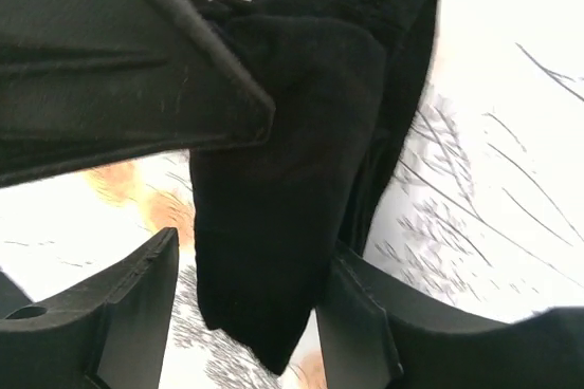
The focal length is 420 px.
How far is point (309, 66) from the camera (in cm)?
10.5
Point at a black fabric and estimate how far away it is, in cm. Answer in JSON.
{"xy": [335, 44], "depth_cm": 10.5}
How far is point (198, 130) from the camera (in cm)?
10.2
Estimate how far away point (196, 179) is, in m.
0.127
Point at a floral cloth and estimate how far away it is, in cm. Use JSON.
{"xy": [478, 224], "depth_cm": 13.4}
